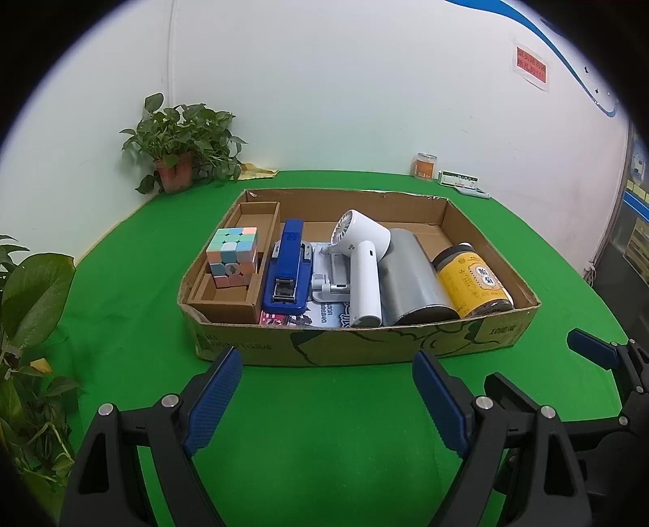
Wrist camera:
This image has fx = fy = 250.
Please identify which of the phone stand located at <331, 280> and the small carton located at <458, 178> is nearest the camera.
[A] the phone stand
[B] the small carton
Answer:
[A] the phone stand
Please identify which of the pastel cube located at <232, 256> and the spot at <408, 458> is nearest the camera.
[A] the pastel cube located at <232, 256>
[B] the spot at <408, 458>
Answer:
[B] the spot at <408, 458>
Please identify which of the potted plant located at <179, 150> and the yellow-labelled jar located at <473, 280> is nearest the camera.
[A] the yellow-labelled jar
[B] the potted plant
Answer:
[A] the yellow-labelled jar
Please identify which of the grey metal can located at <414, 280> and the orange jar located at <425, 165> is nearest the camera.
[A] the orange jar
[B] the grey metal can
Answer:
[B] the grey metal can
Please identify which of the shallow cardboard box located at <349, 345> and the blue stapler located at <286, 274> is nearest the camera.
[A] the shallow cardboard box
[B] the blue stapler
Answer:
[A] the shallow cardboard box
